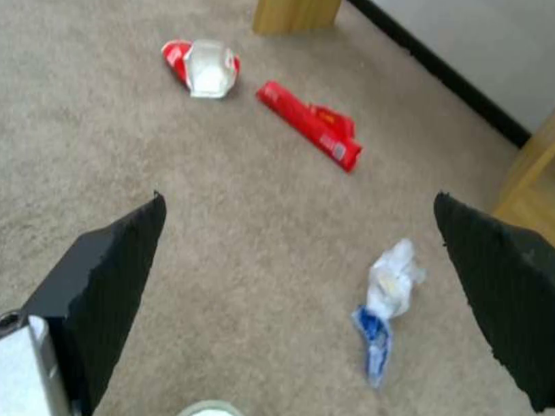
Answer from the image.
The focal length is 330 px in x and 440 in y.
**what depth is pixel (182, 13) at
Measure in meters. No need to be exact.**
About 0.80 meters.

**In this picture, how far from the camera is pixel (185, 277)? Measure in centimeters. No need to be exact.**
About 42 centimeters.

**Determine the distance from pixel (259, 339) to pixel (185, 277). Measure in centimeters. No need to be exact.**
About 11 centimeters.

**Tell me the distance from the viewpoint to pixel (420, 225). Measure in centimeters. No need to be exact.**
About 65 centimeters.

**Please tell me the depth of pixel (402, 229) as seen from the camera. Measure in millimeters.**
About 621 millimeters.

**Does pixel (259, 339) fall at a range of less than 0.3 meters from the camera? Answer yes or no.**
No.

